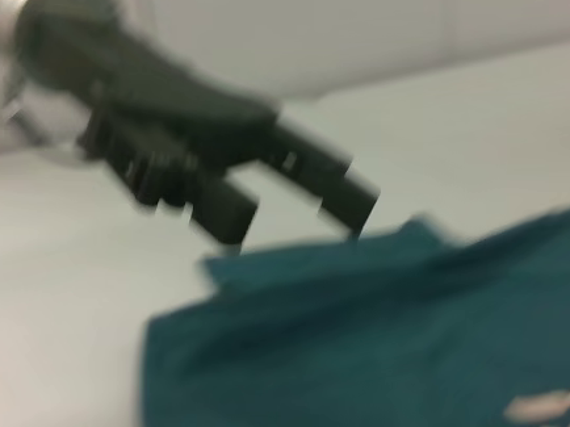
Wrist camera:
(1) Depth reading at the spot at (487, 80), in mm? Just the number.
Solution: 1030
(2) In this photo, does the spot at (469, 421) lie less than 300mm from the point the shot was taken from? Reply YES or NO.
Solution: NO
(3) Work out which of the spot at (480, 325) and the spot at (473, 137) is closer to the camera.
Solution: spot at (480, 325)
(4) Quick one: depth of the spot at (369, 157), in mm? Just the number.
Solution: 807
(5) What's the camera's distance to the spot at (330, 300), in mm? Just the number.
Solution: 552
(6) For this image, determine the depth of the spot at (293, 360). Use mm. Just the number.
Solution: 494
